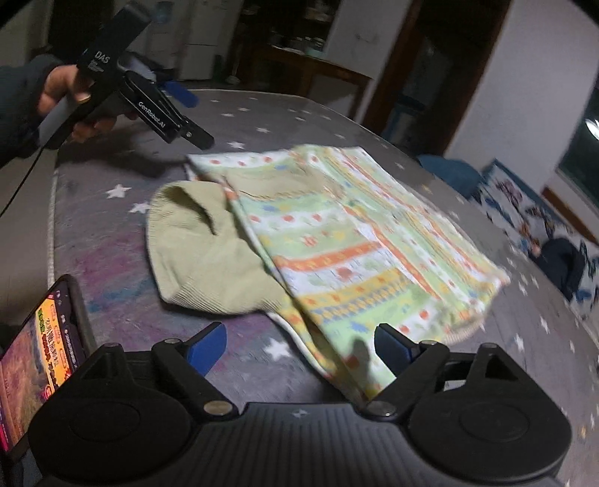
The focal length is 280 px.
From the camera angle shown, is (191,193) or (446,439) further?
(191,193)

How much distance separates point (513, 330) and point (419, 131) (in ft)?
12.442

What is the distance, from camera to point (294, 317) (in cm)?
17.1

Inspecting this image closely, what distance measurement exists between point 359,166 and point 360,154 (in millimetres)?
38

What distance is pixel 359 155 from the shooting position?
43.7 centimetres

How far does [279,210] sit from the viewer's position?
0.782 feet

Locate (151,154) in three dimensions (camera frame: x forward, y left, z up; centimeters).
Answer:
(27.6, 17.8, 12.5)

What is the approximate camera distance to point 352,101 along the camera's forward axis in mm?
2257

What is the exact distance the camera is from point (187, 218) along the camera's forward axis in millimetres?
190

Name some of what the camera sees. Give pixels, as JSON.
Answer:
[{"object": "phone", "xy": [34, 360]}]

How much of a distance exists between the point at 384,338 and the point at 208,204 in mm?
153

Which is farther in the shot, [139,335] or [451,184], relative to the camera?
[451,184]

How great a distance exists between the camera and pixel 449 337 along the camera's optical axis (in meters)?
0.209

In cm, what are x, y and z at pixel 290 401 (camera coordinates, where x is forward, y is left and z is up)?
(14.0, 0.6, -7.8)

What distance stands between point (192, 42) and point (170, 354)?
4.217 metres

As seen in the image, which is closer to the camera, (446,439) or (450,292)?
(446,439)

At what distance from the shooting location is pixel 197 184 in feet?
0.634

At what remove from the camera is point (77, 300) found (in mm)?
121
